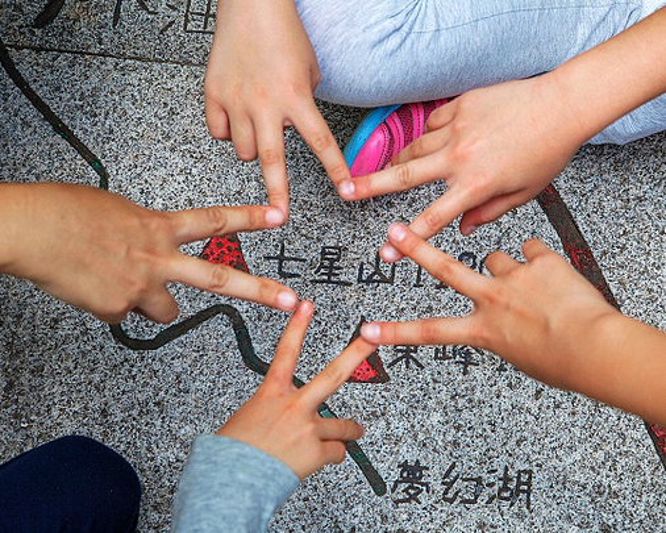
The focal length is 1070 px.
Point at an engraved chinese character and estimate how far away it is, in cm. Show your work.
Position in the image: (411, 483)
Endpoints: (404, 502), (417, 459)
Apparent size = sqrt((417 - 404)**2 + (502 - 459)**2) = 45 px
Real size ~ 3.1 cm
Distance = focal length * real size / apparent size = 1070 * 3.1 / 45 = 73.7 cm
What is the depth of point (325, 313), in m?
0.771
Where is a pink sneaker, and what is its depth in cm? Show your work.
Position in the image: (386, 134)
Endpoints: (348, 165), (450, 99)
Apparent size = sqrt((450 - 348)**2 + (165 - 99)**2) = 121 px
Real size ~ 8.6 cm
Distance = focal length * real size / apparent size = 1070 * 8.6 / 121 = 76.0 cm
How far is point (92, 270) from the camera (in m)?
0.613
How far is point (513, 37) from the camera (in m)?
0.705
